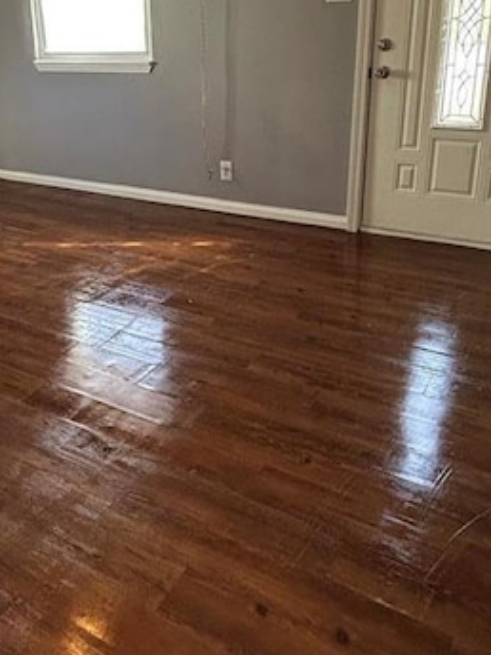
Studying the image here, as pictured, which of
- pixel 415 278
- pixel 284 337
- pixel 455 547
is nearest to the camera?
pixel 455 547

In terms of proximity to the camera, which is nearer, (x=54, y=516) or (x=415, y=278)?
(x=54, y=516)

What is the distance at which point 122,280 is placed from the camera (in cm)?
326

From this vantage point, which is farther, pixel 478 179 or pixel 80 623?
pixel 478 179

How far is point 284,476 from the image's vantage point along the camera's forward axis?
2.06 meters

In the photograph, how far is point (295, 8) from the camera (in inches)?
136

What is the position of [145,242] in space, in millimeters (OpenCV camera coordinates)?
(-602, -515, 3728)

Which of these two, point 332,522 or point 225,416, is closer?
point 332,522

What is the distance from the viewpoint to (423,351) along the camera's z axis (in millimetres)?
2719

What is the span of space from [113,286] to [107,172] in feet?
5.38

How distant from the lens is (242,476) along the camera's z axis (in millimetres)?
2054

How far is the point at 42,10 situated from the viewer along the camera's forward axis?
4.23 m

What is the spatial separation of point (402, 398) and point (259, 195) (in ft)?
6.45

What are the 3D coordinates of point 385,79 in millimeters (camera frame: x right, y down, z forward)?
(709, -1325, 3430)

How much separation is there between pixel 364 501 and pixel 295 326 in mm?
999

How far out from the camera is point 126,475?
2.03 metres

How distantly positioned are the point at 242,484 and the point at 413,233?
218 centimetres

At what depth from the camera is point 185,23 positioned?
12.4 ft

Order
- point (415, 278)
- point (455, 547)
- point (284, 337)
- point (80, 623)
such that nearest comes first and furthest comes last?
point (80, 623) < point (455, 547) < point (284, 337) < point (415, 278)

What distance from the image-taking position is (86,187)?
15.2 ft

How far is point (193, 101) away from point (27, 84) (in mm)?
1470

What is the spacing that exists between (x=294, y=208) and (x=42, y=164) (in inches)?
82.7

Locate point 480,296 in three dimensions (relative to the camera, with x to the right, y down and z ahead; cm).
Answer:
(102, -18, 314)
